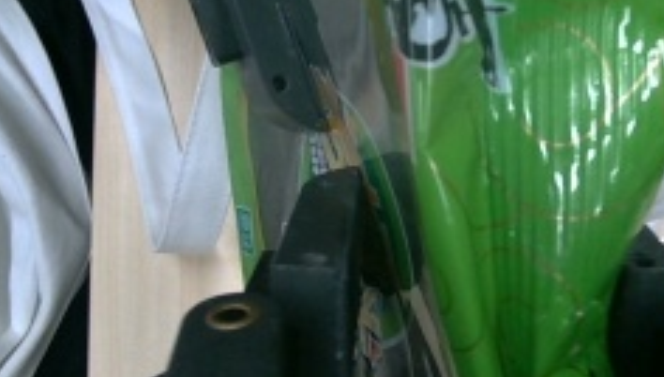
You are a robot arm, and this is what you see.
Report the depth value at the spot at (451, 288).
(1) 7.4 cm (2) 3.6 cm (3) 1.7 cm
1

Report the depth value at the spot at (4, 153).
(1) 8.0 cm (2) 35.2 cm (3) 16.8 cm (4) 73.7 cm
2

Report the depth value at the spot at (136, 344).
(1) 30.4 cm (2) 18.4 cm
1

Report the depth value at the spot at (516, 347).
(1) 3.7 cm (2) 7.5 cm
2

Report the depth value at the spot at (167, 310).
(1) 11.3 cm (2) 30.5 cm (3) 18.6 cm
2

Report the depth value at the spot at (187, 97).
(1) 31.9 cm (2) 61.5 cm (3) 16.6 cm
1

